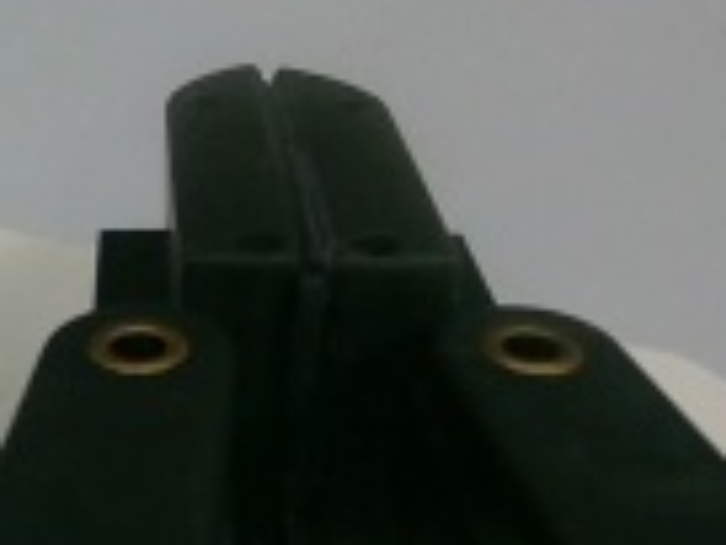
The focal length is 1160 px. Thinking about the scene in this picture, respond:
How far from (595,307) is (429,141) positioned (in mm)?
42

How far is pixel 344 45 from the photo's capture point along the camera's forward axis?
0.226m

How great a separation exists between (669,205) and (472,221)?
0.134 ft

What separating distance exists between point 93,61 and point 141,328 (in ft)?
0.450

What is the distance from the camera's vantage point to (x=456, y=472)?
0.255 feet

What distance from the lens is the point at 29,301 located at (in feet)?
0.440

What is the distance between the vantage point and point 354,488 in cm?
8.9

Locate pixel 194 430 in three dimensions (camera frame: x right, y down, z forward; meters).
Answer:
(-0.010, 0.009, 0.069)

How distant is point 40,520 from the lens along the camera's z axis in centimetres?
6.1

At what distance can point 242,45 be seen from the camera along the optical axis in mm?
218

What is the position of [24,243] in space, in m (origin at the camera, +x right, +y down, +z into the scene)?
(-0.042, -0.004, 0.138)

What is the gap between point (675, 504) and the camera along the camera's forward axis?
0.067 metres

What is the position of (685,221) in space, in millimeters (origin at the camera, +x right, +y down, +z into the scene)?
(58, -10, 224)

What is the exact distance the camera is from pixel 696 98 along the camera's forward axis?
24.6 centimetres

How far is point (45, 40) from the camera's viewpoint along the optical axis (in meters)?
0.204
